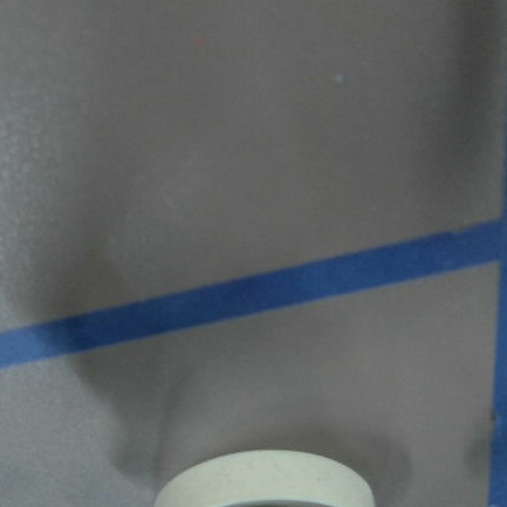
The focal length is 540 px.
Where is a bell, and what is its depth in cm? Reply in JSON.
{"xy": [265, 498], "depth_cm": 13.9}
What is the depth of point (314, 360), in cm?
13.7
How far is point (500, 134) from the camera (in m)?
0.10
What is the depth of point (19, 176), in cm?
10.3
